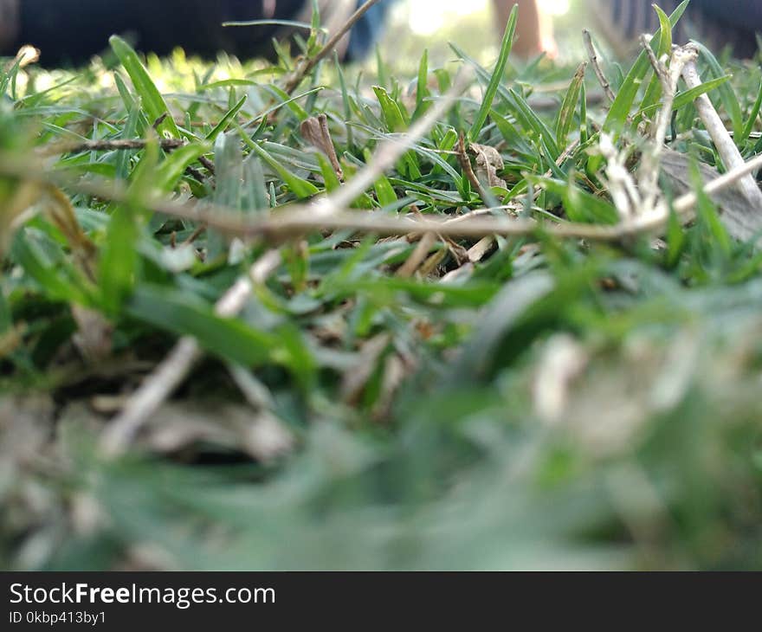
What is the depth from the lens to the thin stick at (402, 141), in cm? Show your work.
Edge pixels: (320, 213), (472, 78)
Actual size across the view ≈ 3.3 cm
Size in pixels = √((472 − 320)² + (213 − 78)²) = 203 px
Focal length ≈ 950 px
Depth = focal length × actual size ÷ size in pixels = 950 × 3.3 ÷ 203 = 15.4 cm
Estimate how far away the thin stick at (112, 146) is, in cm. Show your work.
Edge pixels: (41, 149), (184, 142)
Actual size across the view ≈ 3.2 cm
Size in pixels = √((184 − 41)² + (149 − 142)²) = 143 px
Depth = focal length × actual size ÷ size in pixels = 950 × 3.2 ÷ 143 = 21.3 cm
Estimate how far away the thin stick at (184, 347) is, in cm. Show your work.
Edge pixels: (274, 248), (101, 455)
Actual size across the view ≈ 4.2 cm
Size in pixels = √((274 − 101)² + (455 − 248)²) = 270 px
Depth = focal length × actual size ÷ size in pixels = 950 × 4.2 ÷ 270 = 14.8 cm
